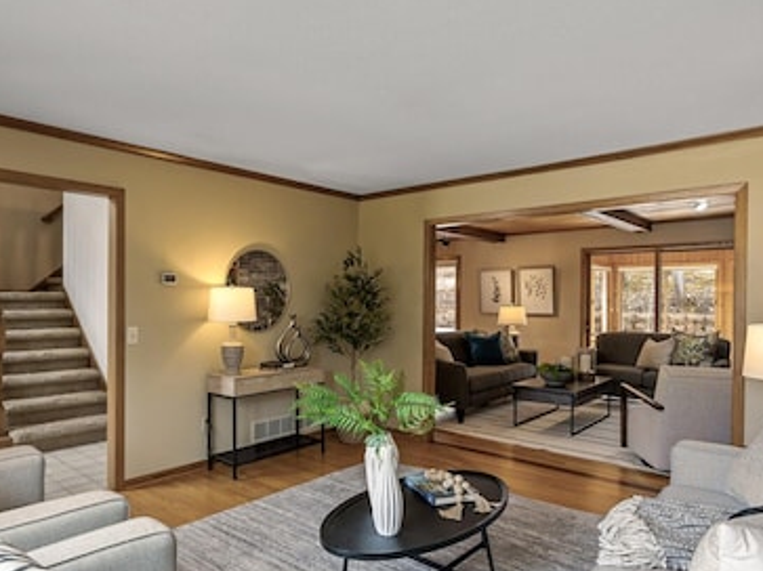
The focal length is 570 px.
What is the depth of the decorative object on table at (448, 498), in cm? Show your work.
Edges: (402, 478), (494, 507)
Physical size ~ 43.5 cm
Size in the image = sqrt((494 - 402)**2 + (507 - 478)**2) = 96 px
Distance = focal length * physical size / size in the image = 570 * 43.5 / 96 = 258.3 cm
